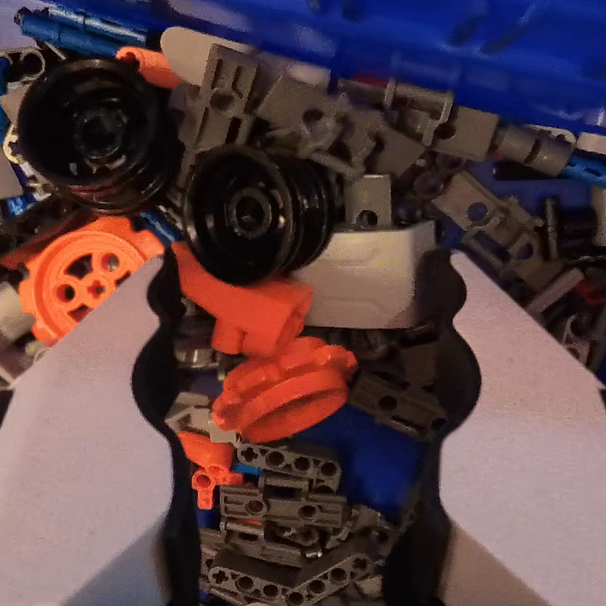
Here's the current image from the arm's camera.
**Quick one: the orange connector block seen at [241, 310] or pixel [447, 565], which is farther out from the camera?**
orange connector block seen at [241, 310]

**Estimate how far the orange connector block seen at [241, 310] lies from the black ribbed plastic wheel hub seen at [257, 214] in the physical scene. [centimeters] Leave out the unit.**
2.1

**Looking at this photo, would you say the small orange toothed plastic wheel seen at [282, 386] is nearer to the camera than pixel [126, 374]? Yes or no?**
no

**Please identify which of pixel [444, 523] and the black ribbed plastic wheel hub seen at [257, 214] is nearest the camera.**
pixel [444, 523]

